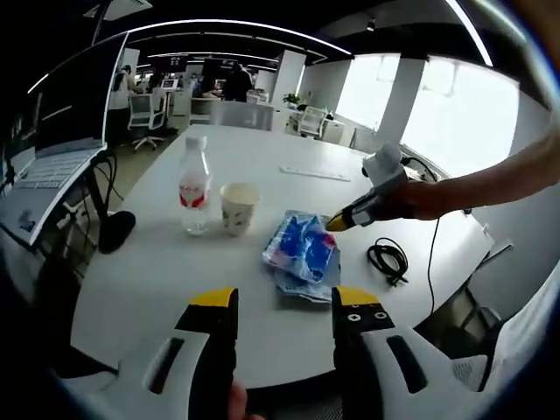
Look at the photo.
What's the range from the camera to pixel x=416, y=195, in meters? Tell me briefly. -> It's 0.24 meters away.
Compute the depth of pixel x=287, y=65 in camera coordinates. Report lengths in meters. Tell me briefly. -> I'd say 4.75 meters.
Need depth of pixel x=310, y=117 from the camera. Report lengths in meters. Tell me briefly. -> Maybe 3.20 meters.
Measure the straight-line distance from pixel x=416, y=195 to pixel x=287, y=65. Report lengths in meters. Tell me briefly. -> Around 6.53 meters, point to point.
